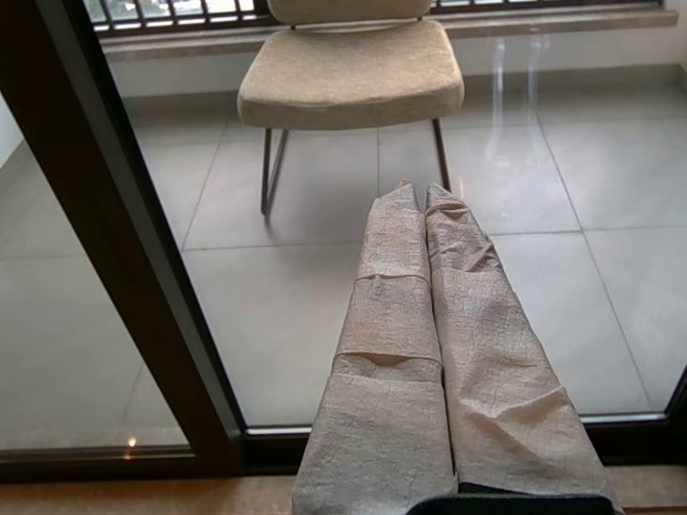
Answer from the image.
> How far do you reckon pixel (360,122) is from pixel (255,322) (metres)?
0.54
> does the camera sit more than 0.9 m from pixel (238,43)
Yes.
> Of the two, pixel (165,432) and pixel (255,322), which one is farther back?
pixel (255,322)
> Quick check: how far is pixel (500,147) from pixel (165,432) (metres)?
1.17
